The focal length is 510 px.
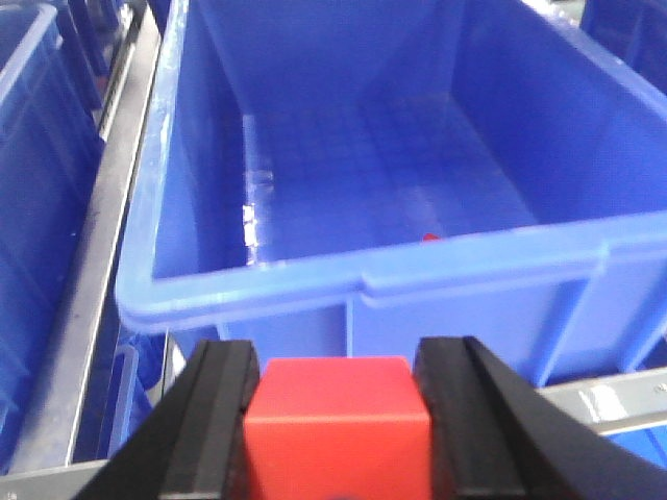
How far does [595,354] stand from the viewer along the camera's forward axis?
0.360 m

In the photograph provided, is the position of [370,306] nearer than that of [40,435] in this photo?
Yes

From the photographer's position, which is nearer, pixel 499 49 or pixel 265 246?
pixel 265 246

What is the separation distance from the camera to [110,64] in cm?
79.3

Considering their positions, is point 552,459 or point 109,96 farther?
point 109,96

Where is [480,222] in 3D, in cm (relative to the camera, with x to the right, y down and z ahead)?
(14.6, -1.1, 51.4)

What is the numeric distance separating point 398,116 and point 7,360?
1.635ft

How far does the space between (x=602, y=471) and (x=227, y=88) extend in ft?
2.074

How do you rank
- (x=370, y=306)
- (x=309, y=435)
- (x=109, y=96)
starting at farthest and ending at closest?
(x=109, y=96)
(x=370, y=306)
(x=309, y=435)

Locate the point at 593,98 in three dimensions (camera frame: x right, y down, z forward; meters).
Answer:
(0.203, -0.106, 0.407)

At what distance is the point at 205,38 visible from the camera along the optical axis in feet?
1.897

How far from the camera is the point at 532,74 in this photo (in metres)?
0.492

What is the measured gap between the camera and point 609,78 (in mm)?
388

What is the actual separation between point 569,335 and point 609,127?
167 mm

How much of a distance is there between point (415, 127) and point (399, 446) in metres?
0.589

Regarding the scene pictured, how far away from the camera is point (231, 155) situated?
0.599 m

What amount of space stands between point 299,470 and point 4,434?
13.65 inches

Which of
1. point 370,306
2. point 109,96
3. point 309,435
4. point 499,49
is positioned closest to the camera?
point 309,435

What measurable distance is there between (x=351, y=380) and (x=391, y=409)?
1.5cm

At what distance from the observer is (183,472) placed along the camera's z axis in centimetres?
7.3

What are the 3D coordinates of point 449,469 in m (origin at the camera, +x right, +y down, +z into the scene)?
(0.017, 0.034, 0.075)

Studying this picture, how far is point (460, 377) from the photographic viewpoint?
3.74 inches

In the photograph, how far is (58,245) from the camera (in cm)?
46.6
